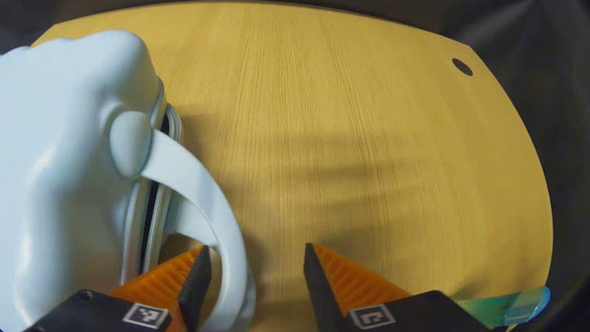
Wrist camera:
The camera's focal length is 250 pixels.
Operator: Could you figure out which of the spot at column 305, row 239 and the spot at column 254, row 122 is farther away?
Robot: The spot at column 254, row 122.
Operator: Could you figure out which of the spot at column 372, row 124 and the spot at column 437, row 239 is farther away?
Robot: The spot at column 372, row 124.
Operator: Please tell me the depth of the spot at column 342, row 172 as seen from the camera.
Robot: Roughly 23.3 centimeters.
Operator: What's the camera's distance to the spot at column 381, row 142?
Robot: Roughly 25.7 centimeters.
Operator: Is the camera more than 40 centimeters away from the spot at column 378, row 182? Return a boolean.
Robot: False
Operator: So how far is the spot at column 378, row 182 from the spot at column 437, row 239?
Robot: Roughly 9.9 centimeters.
